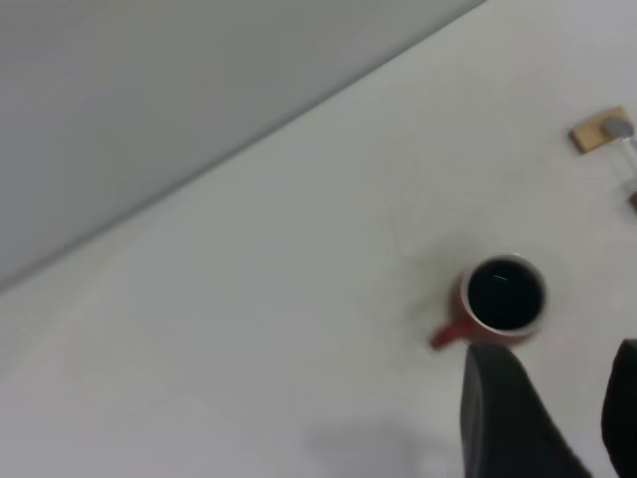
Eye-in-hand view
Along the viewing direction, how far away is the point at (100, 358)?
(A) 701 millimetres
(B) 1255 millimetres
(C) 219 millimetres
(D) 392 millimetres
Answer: A
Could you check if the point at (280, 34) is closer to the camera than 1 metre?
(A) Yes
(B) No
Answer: A
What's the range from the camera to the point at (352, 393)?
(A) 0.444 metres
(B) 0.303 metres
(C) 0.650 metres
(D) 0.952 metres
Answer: C
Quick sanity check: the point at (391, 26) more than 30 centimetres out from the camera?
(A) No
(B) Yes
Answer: B
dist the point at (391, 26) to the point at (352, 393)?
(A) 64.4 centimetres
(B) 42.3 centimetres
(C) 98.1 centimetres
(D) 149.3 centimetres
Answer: B
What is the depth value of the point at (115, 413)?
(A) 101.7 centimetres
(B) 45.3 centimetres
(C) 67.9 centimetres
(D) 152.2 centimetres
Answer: C
